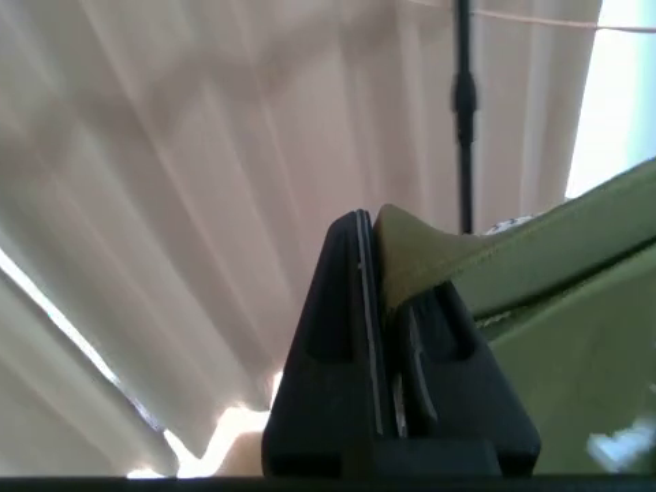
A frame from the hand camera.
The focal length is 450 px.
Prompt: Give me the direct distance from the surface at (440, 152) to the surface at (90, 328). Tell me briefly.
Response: Going straight from the surface at (440, 152) to the surface at (90, 328) covers 0.799 metres.

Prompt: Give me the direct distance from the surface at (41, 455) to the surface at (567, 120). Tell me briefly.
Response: Going straight from the surface at (41, 455) to the surface at (567, 120) covers 1.469 metres.

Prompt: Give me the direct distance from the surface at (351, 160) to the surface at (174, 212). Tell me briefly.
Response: Going straight from the surface at (351, 160) to the surface at (174, 212) covers 0.354 metres.

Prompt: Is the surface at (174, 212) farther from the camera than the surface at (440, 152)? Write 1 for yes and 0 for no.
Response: 0

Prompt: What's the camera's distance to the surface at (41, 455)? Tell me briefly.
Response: In camera coordinates, the surface at (41, 455) has a depth of 0.847 metres.

